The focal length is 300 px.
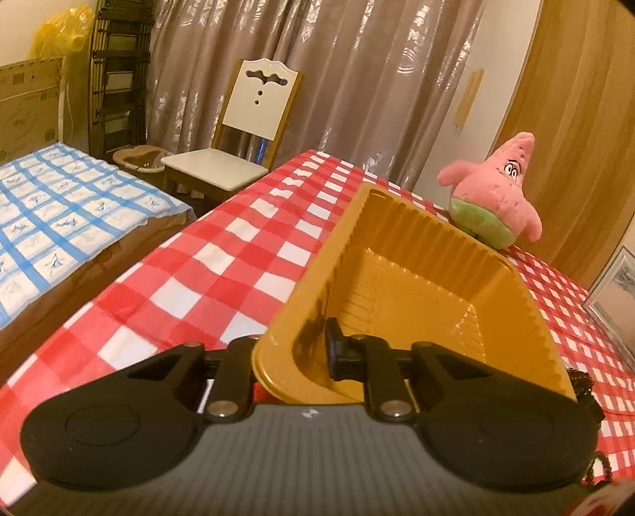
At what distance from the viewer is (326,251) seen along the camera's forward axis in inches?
6.53

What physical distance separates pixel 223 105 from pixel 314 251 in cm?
138.5

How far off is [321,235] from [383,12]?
1356mm

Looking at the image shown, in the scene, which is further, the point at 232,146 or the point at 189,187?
the point at 232,146

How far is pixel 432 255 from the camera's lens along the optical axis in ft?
1.005

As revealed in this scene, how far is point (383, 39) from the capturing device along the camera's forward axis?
3.646 feet

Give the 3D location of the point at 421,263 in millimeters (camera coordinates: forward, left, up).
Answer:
(311, -123, -13)

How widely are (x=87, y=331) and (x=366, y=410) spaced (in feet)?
0.531

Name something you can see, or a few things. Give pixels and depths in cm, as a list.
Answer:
- white chair (242,147): 147.2 cm
- empty orange plastic tray (437,278): 31.0 cm
- blue-checked sheet (60,206): 58.5 cm

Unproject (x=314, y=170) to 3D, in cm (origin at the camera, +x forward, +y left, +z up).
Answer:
(48.7, -0.7, 13.7)

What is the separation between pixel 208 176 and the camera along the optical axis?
1.146m

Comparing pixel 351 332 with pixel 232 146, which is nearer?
pixel 351 332

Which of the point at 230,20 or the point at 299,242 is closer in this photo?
the point at 299,242

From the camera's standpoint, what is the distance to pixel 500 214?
17.37 inches

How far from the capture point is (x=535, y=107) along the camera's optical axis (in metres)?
0.428

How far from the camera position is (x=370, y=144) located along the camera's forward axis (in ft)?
4.450

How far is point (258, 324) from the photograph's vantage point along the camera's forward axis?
0.624ft

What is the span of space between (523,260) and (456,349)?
426mm
